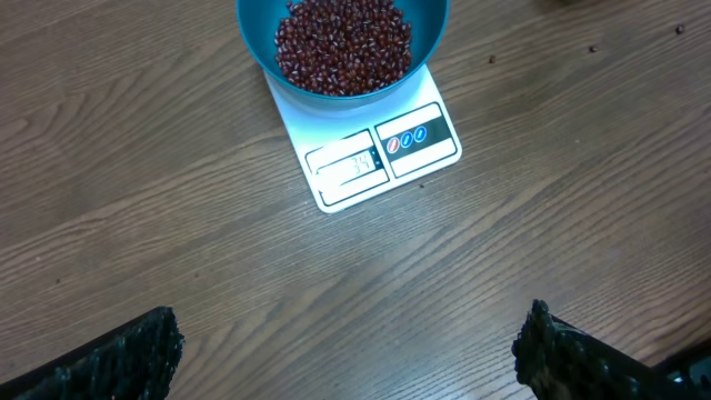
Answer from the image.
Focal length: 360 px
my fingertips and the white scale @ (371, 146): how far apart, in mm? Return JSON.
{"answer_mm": 272}
